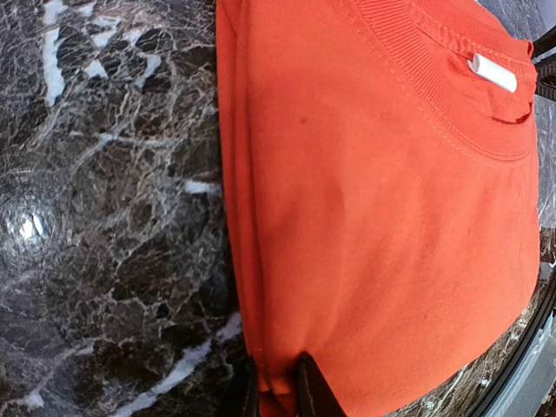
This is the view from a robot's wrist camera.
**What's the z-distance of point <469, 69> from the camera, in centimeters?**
10.2

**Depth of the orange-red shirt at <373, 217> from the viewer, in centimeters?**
8.8

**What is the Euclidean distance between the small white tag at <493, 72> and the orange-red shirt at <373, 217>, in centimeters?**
9.1

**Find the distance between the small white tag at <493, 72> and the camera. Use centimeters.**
9.5

